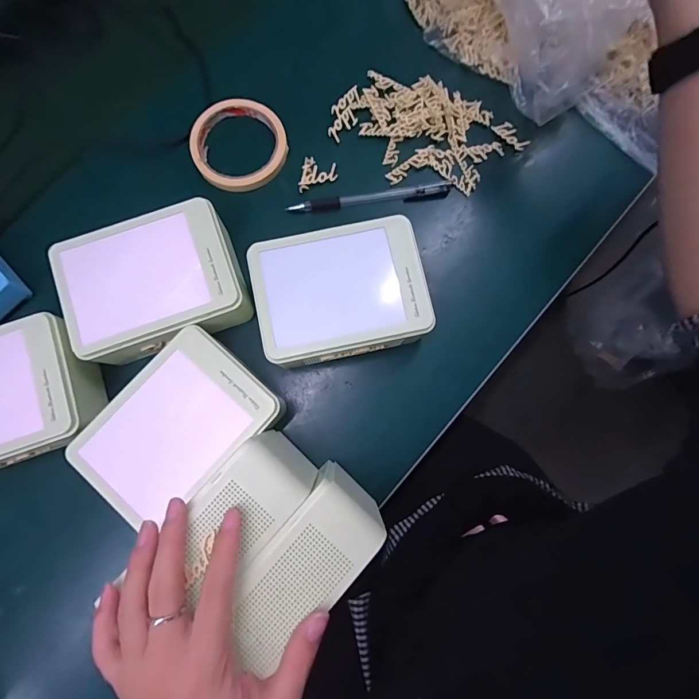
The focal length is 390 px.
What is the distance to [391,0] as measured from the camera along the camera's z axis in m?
0.425

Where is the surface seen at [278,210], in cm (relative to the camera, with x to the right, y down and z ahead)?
(-6.9, -13.6, 38.2)

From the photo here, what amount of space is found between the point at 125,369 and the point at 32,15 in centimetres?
41.9

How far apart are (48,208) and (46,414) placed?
0.213 m

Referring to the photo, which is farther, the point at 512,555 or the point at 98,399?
the point at 512,555

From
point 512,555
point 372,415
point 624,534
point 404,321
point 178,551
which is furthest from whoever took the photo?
point 512,555

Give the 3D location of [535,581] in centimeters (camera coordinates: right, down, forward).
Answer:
(21.1, 26.4, 44.6)

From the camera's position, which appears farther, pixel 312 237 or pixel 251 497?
pixel 312 237

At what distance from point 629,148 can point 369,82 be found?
10.54 inches

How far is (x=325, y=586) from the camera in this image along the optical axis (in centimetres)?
23.7

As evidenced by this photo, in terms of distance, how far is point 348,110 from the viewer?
0.399 m

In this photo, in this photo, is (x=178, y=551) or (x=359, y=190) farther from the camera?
(x=359, y=190)

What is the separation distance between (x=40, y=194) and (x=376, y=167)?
13.20 inches

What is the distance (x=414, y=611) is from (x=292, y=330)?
0.363 m

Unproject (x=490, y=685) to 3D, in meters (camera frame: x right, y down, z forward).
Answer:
(0.148, 0.354, 0.413)

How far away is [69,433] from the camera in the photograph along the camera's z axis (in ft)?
0.997

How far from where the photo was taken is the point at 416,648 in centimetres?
43.1

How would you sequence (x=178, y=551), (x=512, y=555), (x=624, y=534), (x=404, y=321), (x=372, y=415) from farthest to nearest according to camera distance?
(x=512, y=555), (x=624, y=534), (x=372, y=415), (x=404, y=321), (x=178, y=551)

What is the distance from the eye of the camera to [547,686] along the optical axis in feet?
1.327

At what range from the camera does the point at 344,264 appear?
1.062 ft

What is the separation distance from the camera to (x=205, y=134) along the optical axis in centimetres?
39.8

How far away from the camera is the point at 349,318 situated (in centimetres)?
32.0

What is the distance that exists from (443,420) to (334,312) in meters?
0.141
